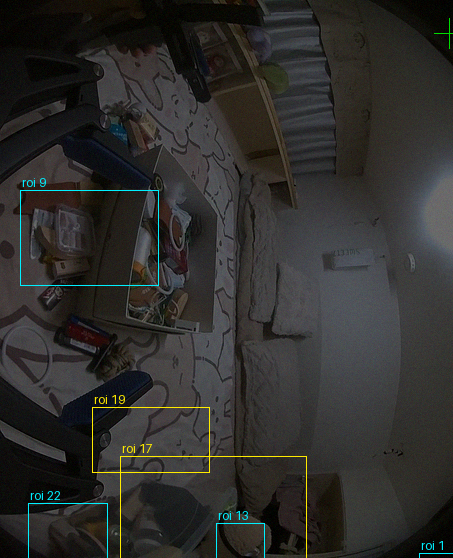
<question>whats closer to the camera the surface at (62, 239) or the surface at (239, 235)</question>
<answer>the surface at (62, 239)</answer>
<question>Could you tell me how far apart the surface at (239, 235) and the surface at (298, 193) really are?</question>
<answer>32 in</answer>
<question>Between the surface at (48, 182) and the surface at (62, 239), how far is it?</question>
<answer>4 in</answer>
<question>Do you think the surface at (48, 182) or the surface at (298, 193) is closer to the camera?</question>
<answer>the surface at (48, 182)</answer>
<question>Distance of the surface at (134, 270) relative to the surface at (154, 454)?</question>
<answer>17 in</answer>
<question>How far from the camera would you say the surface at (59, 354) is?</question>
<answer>9 in</answer>
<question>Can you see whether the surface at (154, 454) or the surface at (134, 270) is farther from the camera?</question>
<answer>the surface at (154, 454)</answer>
